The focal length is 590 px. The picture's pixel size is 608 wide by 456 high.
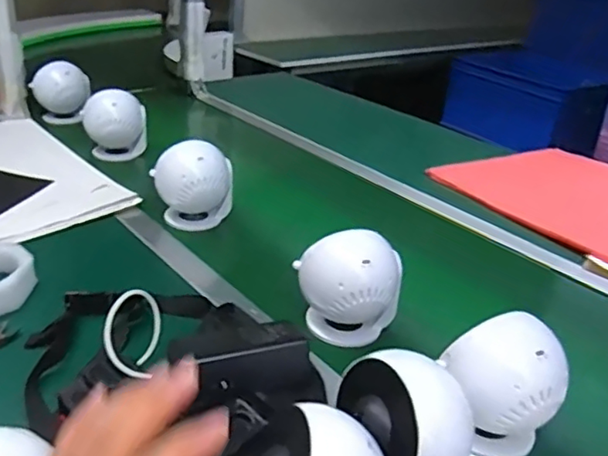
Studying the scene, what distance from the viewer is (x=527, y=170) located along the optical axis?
3.888 feet

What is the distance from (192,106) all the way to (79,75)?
1.227ft

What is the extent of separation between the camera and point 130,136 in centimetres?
109.5

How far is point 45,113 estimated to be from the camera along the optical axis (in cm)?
128.2

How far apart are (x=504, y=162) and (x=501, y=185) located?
0.319 feet

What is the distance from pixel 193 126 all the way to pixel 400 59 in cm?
127.2

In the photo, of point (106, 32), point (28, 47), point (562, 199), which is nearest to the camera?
point (562, 199)

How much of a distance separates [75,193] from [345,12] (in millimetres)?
1996

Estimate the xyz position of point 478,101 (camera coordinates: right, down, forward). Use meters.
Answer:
(0.697, -0.508, 2.414)

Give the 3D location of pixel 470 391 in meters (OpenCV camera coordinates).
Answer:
(0.138, 0.136, 0.511)

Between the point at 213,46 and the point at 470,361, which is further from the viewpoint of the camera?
the point at 213,46

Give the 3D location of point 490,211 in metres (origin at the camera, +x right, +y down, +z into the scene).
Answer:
(0.332, -0.031, 1.082)

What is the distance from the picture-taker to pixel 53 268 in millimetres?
838

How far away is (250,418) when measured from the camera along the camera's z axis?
20.96 inches

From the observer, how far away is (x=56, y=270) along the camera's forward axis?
0.843 m

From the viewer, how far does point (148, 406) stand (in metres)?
0.247

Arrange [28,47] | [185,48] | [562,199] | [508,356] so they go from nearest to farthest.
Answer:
[508,356], [562,199], [185,48], [28,47]

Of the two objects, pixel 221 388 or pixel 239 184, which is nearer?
pixel 221 388

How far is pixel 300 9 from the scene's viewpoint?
2434mm

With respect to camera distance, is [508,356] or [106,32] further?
[106,32]

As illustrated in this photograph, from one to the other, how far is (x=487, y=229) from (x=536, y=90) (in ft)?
4.611

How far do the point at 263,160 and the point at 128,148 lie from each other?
1.374 metres

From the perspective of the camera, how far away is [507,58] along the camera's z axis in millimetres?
2600
